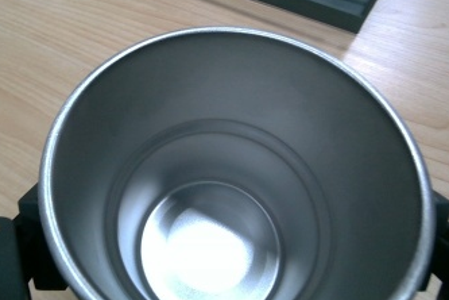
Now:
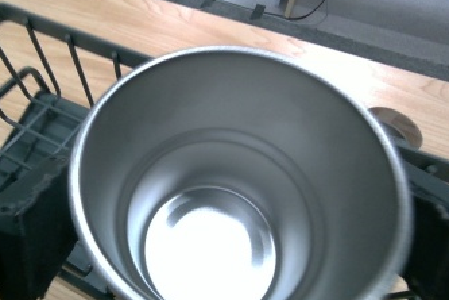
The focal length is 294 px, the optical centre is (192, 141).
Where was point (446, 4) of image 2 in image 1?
out of view
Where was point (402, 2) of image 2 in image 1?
out of view
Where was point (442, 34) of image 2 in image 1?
out of view
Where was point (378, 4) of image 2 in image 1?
out of view
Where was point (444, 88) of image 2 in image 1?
out of view
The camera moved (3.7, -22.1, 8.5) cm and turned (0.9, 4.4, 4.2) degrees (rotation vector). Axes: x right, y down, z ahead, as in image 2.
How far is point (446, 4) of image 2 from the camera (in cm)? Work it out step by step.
In image 1: out of view, so can't triangulate
Depth by eye ≈ 153.2 cm
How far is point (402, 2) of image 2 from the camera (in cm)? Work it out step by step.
In image 1: out of view, so can't triangulate
Depth by eye ≈ 153.7 cm
